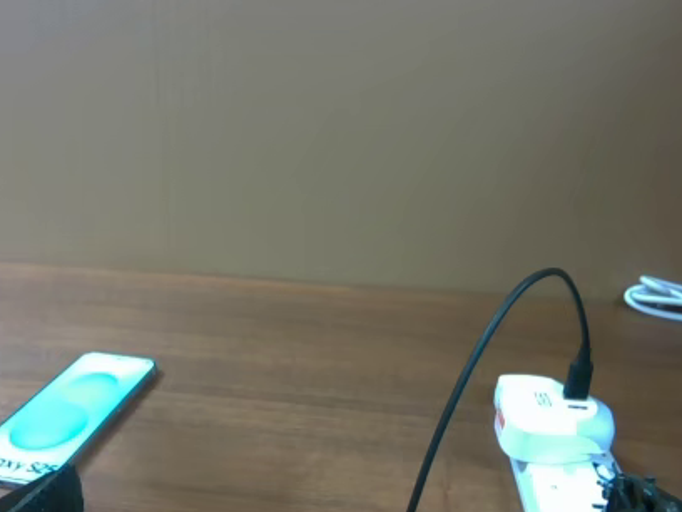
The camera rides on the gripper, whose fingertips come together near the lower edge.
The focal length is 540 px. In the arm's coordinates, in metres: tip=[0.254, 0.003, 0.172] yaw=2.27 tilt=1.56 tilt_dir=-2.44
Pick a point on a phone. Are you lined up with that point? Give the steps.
Phone: pixel (66, 415)
Where the gripper would land if it went straight down: below the image
Offset right in the image: about -0.188 m
Offset up in the image: about 0.238 m
Image right, in the arm's axes = (cos(yaw), sin(yaw)) = (cos(2.27), sin(2.27)) = (-0.644, 0.765)
Image up, in the arm's axes = (-sin(yaw), cos(yaw)) = (-0.765, -0.644)
Move = offset right * image right + offset up * image up = -0.188 * (-0.644, 0.765) + 0.238 * (-0.765, -0.644) = (-0.061, -0.297) m
Goal = tip + move = (0.254, 0.003) + (-0.061, -0.297) = (0.193, -0.294) m
Distance to move = sqrt((-0.061)^2 + (-0.297)^2) = 0.303 m
Lined up (within 0.02 m)? 0.303 >= 0.02, so no
